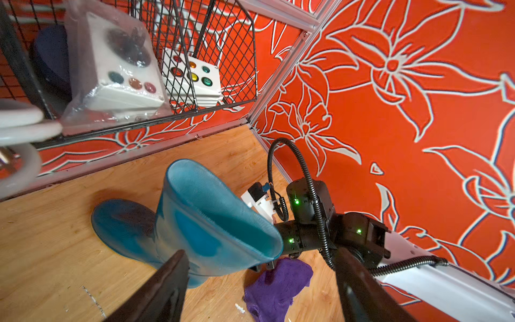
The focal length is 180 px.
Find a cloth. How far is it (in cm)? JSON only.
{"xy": [278, 284], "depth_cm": 42.0}
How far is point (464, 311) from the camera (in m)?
0.26
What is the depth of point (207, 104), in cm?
28.3
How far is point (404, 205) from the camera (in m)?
0.56
